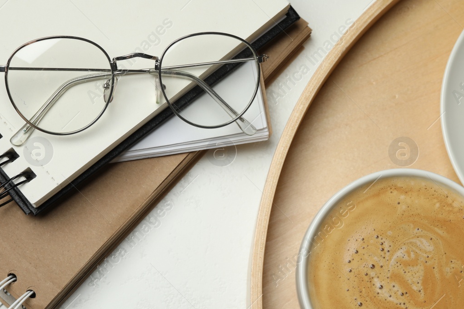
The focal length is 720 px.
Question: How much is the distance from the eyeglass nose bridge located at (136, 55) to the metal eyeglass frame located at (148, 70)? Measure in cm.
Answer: 1.0 centimeters.

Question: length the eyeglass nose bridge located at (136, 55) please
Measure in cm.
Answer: 2.4 centimeters.

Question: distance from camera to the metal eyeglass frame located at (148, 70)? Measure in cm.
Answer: 37.6 centimeters.

